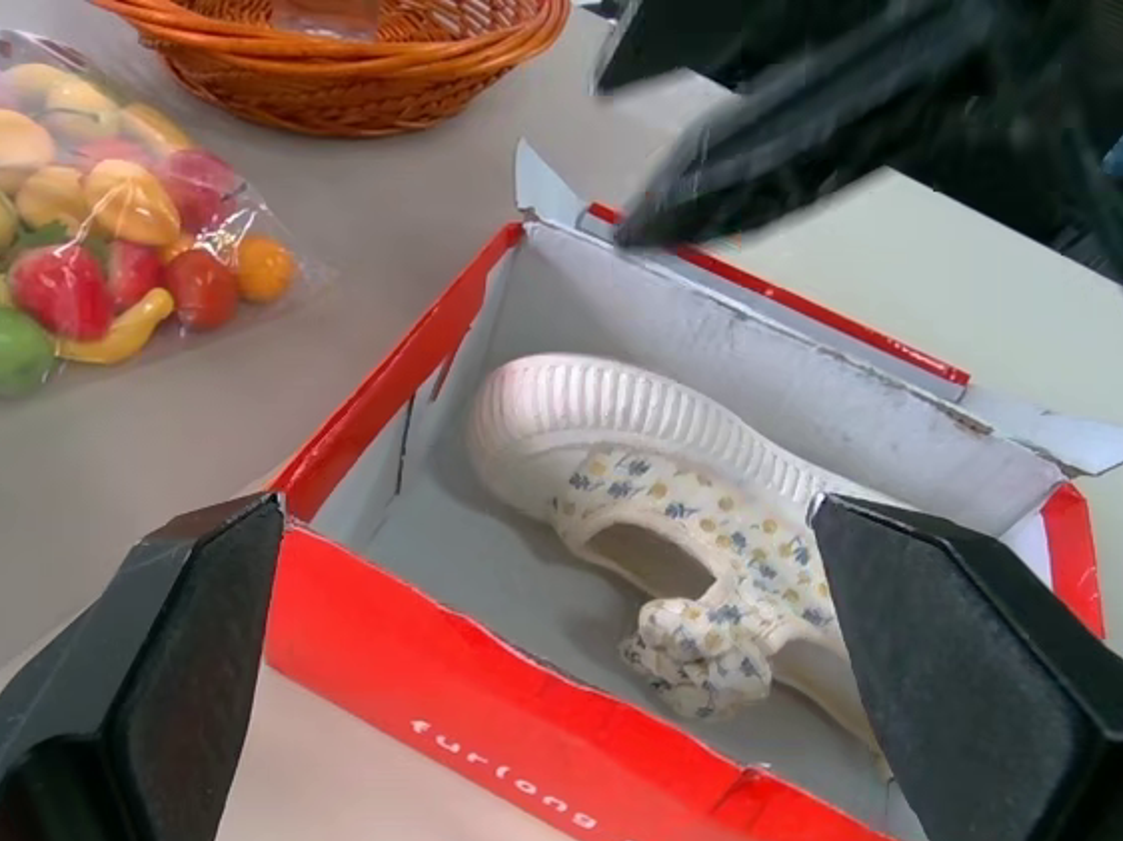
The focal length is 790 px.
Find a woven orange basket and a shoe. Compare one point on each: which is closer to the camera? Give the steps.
Woven orange basket: at (438, 50), depth ≈ 34.1 cm
Shoe: at (652, 480), depth ≈ 21.2 cm
Depths: 21.2 < 34.1
Closer to the camera: shoe
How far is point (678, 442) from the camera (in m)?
0.211
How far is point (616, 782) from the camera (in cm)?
17.3
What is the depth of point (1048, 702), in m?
0.061
